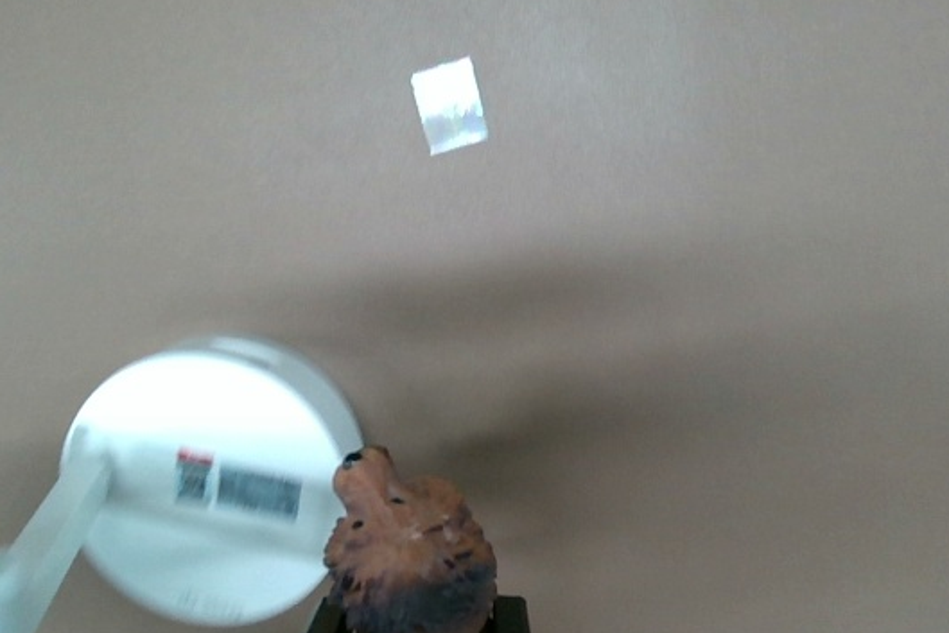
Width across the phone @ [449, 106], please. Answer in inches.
~1.0 in.
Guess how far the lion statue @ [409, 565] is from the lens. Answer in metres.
~0.146 m.
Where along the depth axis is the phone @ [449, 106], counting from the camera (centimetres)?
~26.8 cm.
